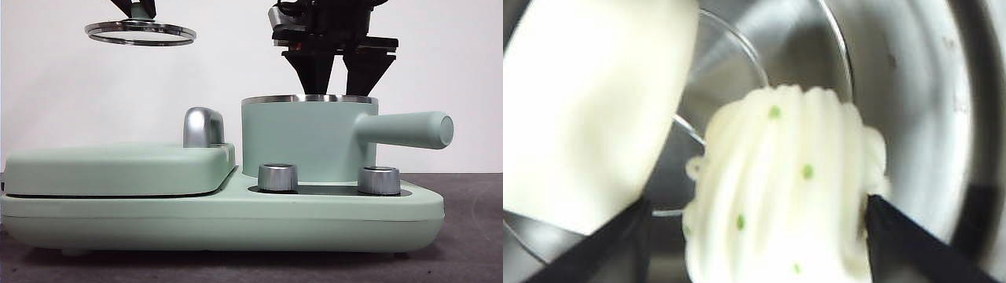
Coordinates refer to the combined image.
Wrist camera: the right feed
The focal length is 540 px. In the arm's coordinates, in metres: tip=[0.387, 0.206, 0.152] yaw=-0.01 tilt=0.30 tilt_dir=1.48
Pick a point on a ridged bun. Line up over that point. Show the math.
Ridged bun: at (759, 213)
Spot straight below the gripper: (762, 213)
Error right in the picture ~ -0.001 m
Error up in the picture ~ 0.000 m
Picture right, in the arm's axes = (cos(yaw), sin(yaw)) = (cos(-0.01), sin(-0.01)) = (1.000, -0.010)
Picture up, in the arm's axes = (-sin(yaw), cos(yaw)) = (0.010, 1.000)
Move = error right * picture right + error up * picture up = -0.001 * (1.000, -0.010) + 0.000 * (0.010, 1.000) = (-0.001, 0.000) m
Target = tip + move = (0.387, 0.206) + (-0.001, 0.000) = (0.386, 0.206) m
Length of the move = sqrt((-0.001)**2 + 0.000**2) = 0.001 m
Lined up to begin with (within 0.02 m)? 0.001 < 0.02, so yes
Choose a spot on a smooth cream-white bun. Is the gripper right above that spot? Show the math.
Smooth cream-white bun: at (585, 92)
Spot straight below the gripper: (762, 213)
Error right in the picture ~ -0.037 m
Error up in the picture ~ 0.029 m
Picture right, in the arm's axes = (cos(yaw), sin(yaw)) = (cos(-0.01), sin(-0.01)) = (1.000, -0.010)
Picture up, in the arm's axes = (-sin(yaw), cos(yaw)) = (0.010, 1.000)
Move = error right * picture right + error up * picture up = -0.037 * (1.000, -0.010) + 0.029 * (0.010, 1.000) = (-0.037, 0.029) m
Target = tip + move = (0.387, 0.206) + (-0.037, 0.029) = (0.350, 0.235) m
Length of the move = sqrt((-0.037)**2 + 0.029**2) = 0.047 m
Lined up (within 0.02 m)? 0.047 >= 0.02, so no
